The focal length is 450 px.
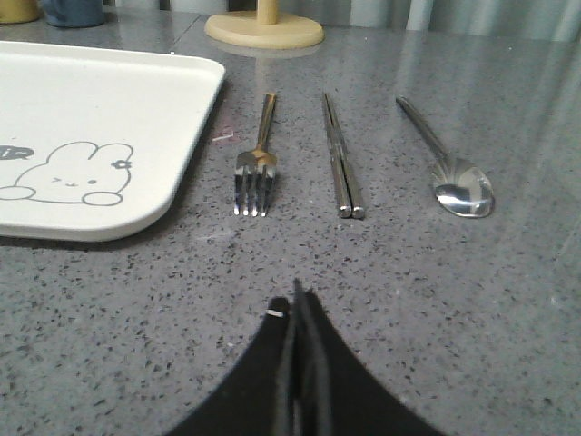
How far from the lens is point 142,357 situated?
0.16 meters

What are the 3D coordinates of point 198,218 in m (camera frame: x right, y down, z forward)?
(-0.047, 0.006, 0.235)

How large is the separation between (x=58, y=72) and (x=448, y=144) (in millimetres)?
333

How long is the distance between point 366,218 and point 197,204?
93mm

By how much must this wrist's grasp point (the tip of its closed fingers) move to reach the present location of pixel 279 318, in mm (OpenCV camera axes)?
(-5, -7, -17)

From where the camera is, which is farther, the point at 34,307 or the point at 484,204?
the point at 484,204

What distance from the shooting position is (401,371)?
6.51 inches

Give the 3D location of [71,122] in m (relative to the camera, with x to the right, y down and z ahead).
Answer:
(-0.151, -0.060, 0.315)

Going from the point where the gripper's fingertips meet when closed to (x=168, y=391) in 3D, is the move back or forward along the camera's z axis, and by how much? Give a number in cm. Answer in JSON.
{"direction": "forward", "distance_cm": 3.6}

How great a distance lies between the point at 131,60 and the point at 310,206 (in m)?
0.26

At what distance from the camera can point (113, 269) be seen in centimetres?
19.9

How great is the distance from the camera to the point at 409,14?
647 mm

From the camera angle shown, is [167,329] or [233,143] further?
[233,143]

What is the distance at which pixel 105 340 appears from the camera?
6.63 inches

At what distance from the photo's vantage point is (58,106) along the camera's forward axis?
0.34 metres

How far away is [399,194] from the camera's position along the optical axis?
0.883ft

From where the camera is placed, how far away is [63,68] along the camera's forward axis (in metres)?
0.40

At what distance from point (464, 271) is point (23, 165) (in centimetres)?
24.9

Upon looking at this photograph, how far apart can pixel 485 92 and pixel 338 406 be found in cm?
43.7

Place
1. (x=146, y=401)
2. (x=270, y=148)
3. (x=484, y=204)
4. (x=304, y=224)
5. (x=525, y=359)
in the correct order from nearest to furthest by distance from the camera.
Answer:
(x=146, y=401)
(x=525, y=359)
(x=304, y=224)
(x=484, y=204)
(x=270, y=148)

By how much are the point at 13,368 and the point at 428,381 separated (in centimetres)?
14.7

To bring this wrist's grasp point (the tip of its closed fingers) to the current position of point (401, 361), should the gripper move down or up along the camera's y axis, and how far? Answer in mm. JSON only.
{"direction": "down", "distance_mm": 26}

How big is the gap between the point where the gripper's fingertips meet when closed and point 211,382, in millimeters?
57

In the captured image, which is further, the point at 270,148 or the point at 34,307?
the point at 270,148

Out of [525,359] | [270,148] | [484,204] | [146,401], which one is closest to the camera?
[146,401]

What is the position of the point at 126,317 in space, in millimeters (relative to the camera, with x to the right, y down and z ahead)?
(-64, 43, 178)

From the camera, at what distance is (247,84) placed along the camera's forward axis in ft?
1.34
